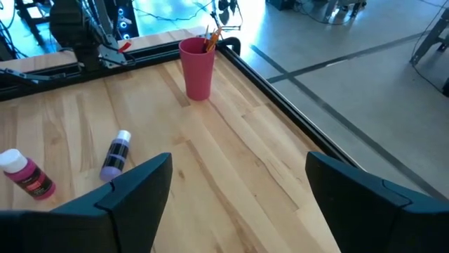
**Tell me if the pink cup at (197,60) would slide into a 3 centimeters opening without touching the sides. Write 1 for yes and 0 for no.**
0

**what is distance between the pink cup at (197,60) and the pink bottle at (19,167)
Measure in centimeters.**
33.9 centimeters

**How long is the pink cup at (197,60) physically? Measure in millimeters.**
140 millimeters

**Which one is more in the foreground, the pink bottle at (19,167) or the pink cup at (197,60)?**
the pink bottle

